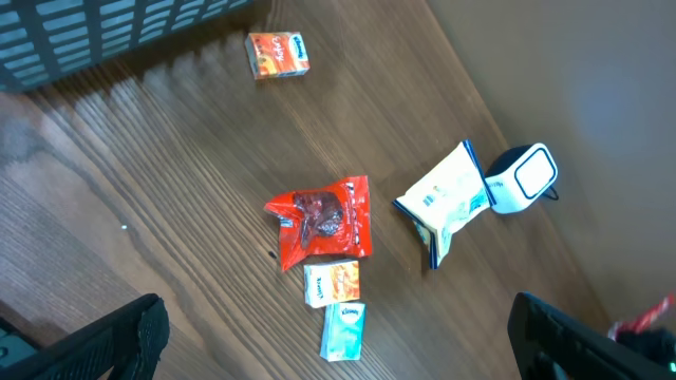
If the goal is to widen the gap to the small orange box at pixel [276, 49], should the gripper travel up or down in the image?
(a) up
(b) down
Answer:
(b)
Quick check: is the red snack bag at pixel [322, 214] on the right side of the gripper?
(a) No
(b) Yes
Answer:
(a)
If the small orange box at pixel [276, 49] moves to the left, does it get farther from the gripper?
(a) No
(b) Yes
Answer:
(b)
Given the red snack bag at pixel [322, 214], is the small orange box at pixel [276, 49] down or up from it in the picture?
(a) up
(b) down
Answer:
(a)
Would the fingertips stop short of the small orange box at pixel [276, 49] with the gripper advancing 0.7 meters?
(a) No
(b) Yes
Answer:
(a)
